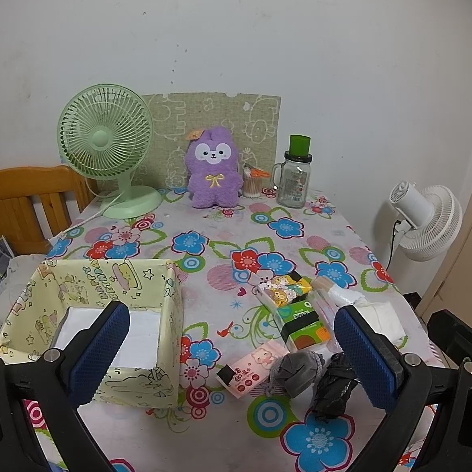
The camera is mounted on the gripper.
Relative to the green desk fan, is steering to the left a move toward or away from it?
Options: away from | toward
toward
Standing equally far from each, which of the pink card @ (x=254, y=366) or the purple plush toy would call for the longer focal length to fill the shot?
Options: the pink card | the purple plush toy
the pink card
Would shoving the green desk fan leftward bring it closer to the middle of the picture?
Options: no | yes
no
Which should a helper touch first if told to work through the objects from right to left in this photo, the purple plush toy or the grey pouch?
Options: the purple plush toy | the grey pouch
the grey pouch
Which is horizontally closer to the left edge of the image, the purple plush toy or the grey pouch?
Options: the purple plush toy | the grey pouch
the purple plush toy
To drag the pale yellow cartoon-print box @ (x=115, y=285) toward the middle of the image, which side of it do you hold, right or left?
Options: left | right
right
